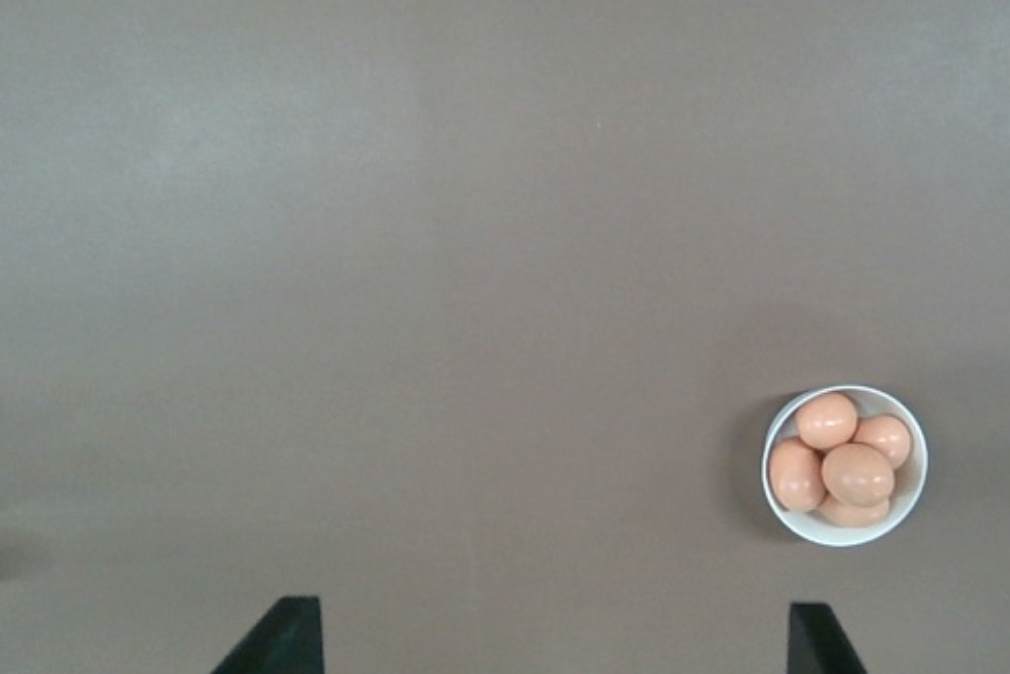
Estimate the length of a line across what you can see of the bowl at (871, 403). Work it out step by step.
Actual size ≈ 11.6 cm
Edges: (844, 385), (844, 545)
Apparent size = 545 - 385 = 160 px
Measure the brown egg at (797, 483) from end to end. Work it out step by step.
Actual size ≈ 4.9 cm
Edges: (788, 441), (803, 509)
Apparent size = √((803 - 788)² + (509 - 441)²) = 70 px
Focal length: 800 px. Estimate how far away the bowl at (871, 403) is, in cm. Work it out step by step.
Depth = focal length × actual size / apparent size = 800 × 11.6 / 160 = 58.0 cm
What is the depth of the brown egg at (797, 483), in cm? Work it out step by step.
Depth = focal length × actual size / apparent size = 800 × 4.9 / 70 = 56.0 cm
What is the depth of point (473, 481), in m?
0.60
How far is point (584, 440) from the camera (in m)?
0.60
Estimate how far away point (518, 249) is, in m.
0.58
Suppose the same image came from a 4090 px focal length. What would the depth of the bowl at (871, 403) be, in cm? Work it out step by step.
Depth = focal length × actual size / apparent size = 4090 × 11.6 / 160 = 296.5 cm
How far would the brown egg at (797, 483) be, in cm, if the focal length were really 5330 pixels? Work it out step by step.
Depth = focal length × actual size / apparent size = 5330 × 4.9 / 70 = 373.1 cm
